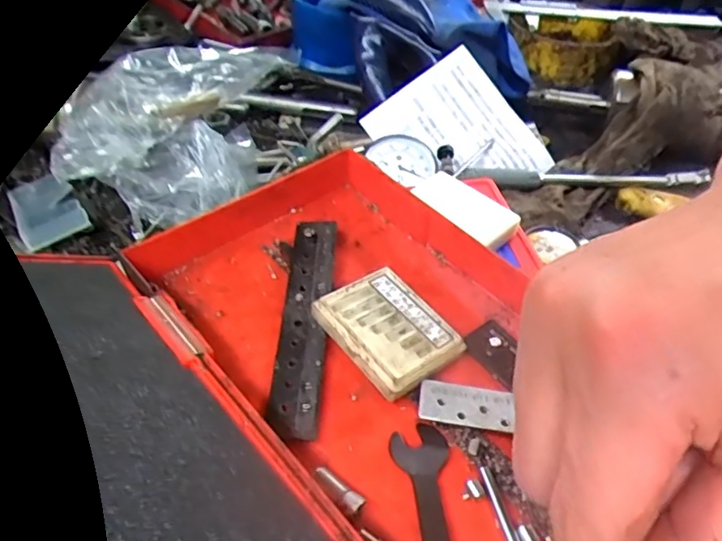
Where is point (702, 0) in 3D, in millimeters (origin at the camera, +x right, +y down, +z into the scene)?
(1278, -1010, 2254)

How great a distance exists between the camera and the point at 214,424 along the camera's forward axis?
20.0 centimetres

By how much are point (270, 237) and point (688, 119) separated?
368mm

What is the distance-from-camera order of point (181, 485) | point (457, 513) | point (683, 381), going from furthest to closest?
point (457, 513) > point (181, 485) > point (683, 381)

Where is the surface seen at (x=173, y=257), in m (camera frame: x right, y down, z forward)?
(-0.086, -0.006, 0.277)

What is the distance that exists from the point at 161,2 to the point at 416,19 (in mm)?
324

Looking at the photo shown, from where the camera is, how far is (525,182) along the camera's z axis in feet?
1.54

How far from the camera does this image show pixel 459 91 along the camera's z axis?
1.576 ft

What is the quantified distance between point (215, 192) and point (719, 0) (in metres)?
2.46

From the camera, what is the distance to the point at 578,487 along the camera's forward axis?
0.15 metres

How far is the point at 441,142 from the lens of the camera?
48.4cm

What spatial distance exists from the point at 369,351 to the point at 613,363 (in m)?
0.11

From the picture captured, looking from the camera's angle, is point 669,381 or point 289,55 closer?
point 669,381

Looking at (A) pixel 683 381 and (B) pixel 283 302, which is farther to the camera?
(B) pixel 283 302

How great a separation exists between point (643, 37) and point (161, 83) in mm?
414

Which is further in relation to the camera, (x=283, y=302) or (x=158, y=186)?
(x=158, y=186)

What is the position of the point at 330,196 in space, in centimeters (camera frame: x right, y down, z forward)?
(-1.6, -3.9, 32.1)

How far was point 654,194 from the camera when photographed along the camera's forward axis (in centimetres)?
46.6

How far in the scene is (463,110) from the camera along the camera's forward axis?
18.92 inches

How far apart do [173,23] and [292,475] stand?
0.57 meters

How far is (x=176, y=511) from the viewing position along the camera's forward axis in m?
0.16

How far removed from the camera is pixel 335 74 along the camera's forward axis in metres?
0.58

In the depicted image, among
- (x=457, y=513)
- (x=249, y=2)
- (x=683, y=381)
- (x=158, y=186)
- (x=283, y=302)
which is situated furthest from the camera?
(x=249, y=2)
